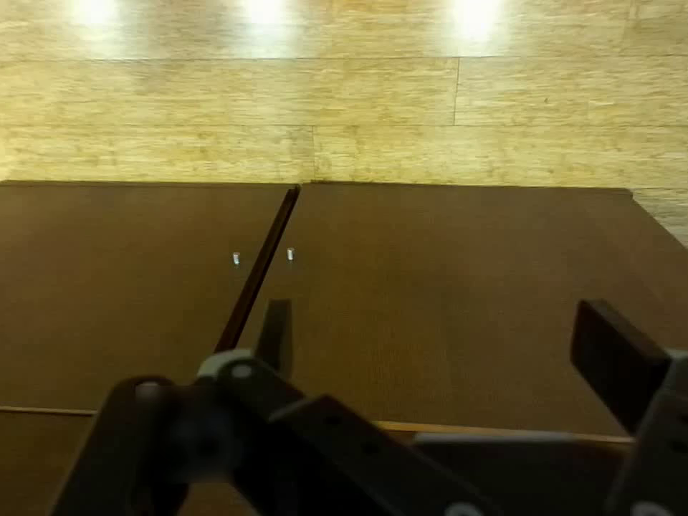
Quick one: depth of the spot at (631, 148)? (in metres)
1.154 metres
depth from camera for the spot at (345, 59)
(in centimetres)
109.6 centimetres
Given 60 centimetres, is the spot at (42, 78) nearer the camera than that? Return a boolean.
False
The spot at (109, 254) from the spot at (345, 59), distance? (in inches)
24.0 inches
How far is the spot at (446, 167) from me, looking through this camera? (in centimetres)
119.3 centimetres
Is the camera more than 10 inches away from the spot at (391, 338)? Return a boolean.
True
